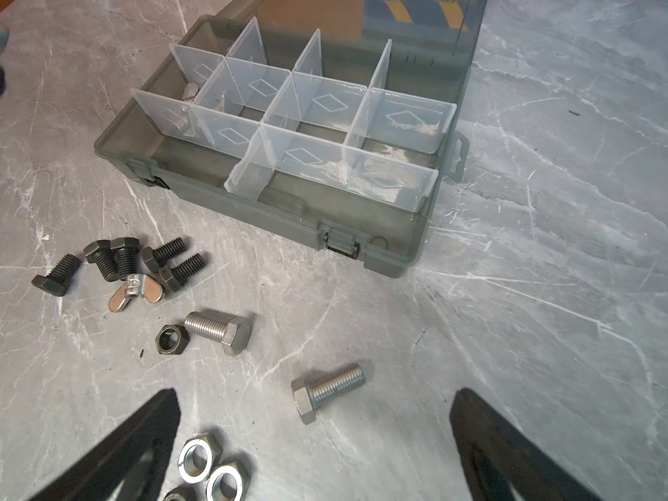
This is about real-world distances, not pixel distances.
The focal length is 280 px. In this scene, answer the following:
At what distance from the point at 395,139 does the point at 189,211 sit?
21.4 cm

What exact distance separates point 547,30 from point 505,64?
78mm

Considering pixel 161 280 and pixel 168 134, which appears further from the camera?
pixel 168 134

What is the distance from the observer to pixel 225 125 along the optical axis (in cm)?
24.5

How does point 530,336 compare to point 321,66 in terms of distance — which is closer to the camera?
point 530,336

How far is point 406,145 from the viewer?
0.916ft

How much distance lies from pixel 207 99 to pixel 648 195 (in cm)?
39.7

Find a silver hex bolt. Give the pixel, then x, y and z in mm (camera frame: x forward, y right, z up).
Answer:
(339, 381), at (197, 3, -84)

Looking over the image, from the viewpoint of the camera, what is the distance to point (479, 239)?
0.814 ft

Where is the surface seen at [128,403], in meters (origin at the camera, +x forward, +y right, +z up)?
(0.207, -0.157, -0.109)

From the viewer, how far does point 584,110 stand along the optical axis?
11.64 inches

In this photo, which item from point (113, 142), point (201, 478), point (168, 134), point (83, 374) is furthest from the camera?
point (168, 134)

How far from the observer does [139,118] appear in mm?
270

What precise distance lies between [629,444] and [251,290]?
27.2cm

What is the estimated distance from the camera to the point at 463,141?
0.234 meters

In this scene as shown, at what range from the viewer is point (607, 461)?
191 mm

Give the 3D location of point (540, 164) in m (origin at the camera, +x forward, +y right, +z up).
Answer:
(0.274, 0.191, 0.076)

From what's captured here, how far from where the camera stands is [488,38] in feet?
1.126
